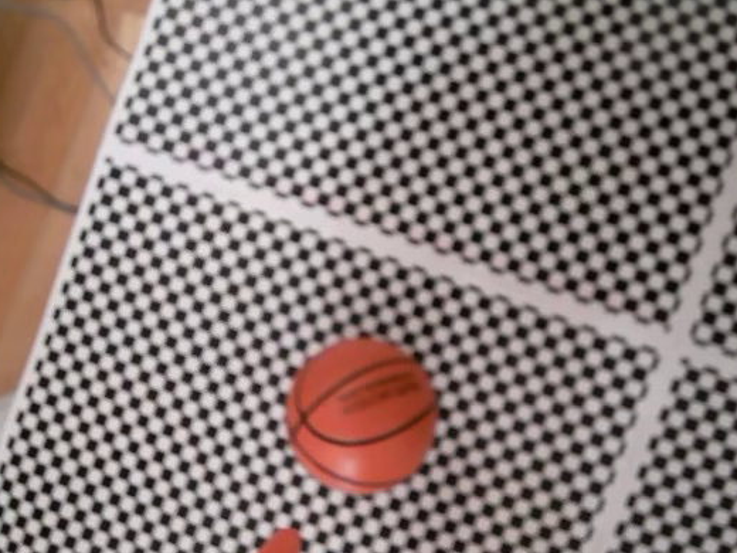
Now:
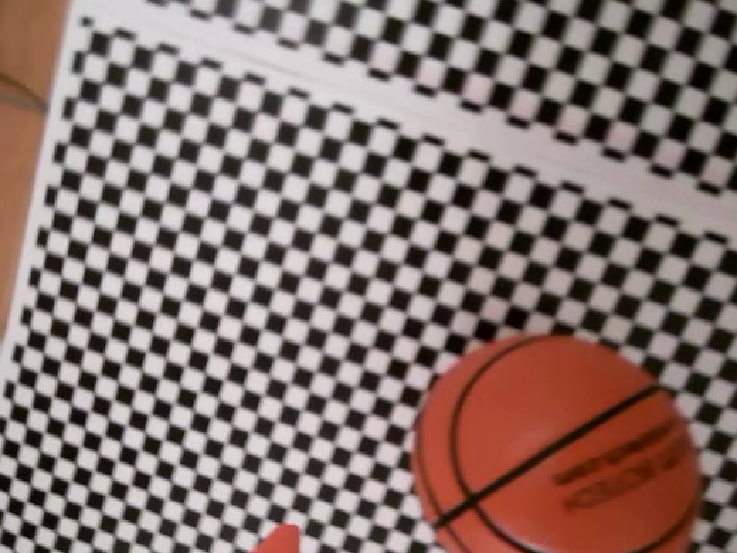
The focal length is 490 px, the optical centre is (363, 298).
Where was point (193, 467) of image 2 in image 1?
[153, 443]
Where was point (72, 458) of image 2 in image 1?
[69, 439]
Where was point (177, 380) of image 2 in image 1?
[147, 382]
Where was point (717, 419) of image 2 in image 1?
[490, 402]
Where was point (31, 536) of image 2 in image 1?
[31, 500]
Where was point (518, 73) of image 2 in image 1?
[358, 195]
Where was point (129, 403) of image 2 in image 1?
[113, 398]
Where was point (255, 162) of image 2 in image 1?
[205, 242]
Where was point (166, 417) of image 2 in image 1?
[137, 408]
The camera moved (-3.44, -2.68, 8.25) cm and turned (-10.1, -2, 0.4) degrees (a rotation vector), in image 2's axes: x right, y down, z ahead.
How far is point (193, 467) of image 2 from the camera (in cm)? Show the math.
Match in image 1: (153, 443)
Lens distortion: small
With the camera's turn undone = (153, 443) rotated by (10.1, 2, -0.4) degrees = (181, 353)
Parallax in y = 353 − 467 = -114 px
Pixels from centre = 353 − 298 = 55 px
Depth = (focal length × move down − pixels from centre × move ahead) / parallax = (490 × (-2.68) − 55 × 8.25) / (-114) = (-1313.2 − 453.75) / (-114) = -1766.95 / (-114) = 15.5 cm
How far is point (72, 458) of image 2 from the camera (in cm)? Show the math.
Match in image 1: (69, 439)
Lens distortion: small
With the camera's turn undone = (69, 439) rotated by (10.1, 2, -0.4) degrees = (102, 349)
Parallax in y = 349 − 458 = -109 px
Pixels from centre = 349 − 298 = 51 px
Depth = (focal length × move down − pixels from centre × move ahead) / parallax = (490 × (-2.68) − 51 × 8.25) / (-109) = (-1313.2 − 420.75) / (-109) = -1733.95 / (-109) = 15.9 cm
